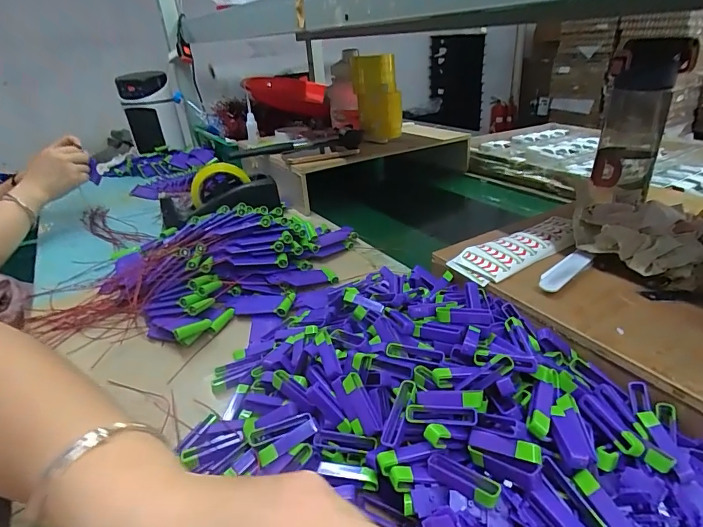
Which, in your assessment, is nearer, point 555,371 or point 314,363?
point 555,371

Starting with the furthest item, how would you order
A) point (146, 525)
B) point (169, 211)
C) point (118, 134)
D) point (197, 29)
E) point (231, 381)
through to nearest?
point (118, 134), point (197, 29), point (169, 211), point (231, 381), point (146, 525)

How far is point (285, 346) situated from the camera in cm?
39.5

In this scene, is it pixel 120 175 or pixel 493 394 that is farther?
pixel 120 175

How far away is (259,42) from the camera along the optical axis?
2125 millimetres

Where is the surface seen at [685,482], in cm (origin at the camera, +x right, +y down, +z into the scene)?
(20.9, 13.7, 23.7)

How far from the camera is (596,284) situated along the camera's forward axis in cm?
38.9

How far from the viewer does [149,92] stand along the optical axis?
1.069m

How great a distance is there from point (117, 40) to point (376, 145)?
1.060m

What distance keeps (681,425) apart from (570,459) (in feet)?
0.383

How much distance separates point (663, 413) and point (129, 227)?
31.84 inches

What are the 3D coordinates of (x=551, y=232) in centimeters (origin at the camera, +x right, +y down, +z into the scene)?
(24.1, -3.7, 46.7)

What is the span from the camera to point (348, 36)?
1047mm

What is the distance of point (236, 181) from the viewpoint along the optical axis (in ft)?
2.245

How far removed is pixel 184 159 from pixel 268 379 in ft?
2.899

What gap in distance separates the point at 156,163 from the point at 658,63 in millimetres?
1039

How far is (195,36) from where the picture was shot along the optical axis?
1.022 meters

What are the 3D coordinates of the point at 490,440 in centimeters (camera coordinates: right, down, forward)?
(8.8, 11.1, 24.8)

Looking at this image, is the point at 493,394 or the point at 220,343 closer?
the point at 493,394

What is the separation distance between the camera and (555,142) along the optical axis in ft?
3.448

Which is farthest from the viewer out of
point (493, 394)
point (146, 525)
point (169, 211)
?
point (169, 211)

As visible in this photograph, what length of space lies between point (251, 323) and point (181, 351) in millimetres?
77

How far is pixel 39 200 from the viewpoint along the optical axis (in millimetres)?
704
